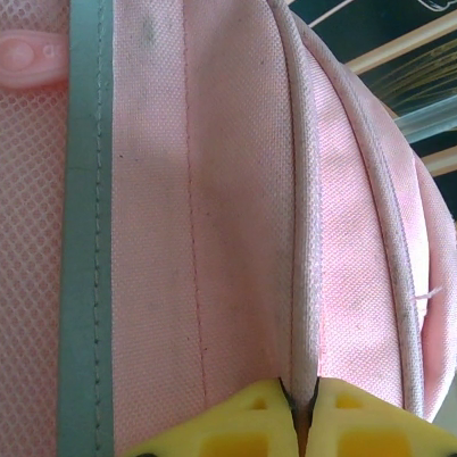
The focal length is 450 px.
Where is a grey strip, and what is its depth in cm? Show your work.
Pixel: (88, 262)
Edge pixels: (63, 238), (110, 238)
Size in the image = 110 − 63 = 47 px
Real size ≈ 1.0 cm
Depth = focal length × real size ÷ size in the image = 450 × 1.0 ÷ 47 = 9.6 cm
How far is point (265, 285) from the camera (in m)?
0.103
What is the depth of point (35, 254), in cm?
10.2
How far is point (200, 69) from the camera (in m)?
0.123
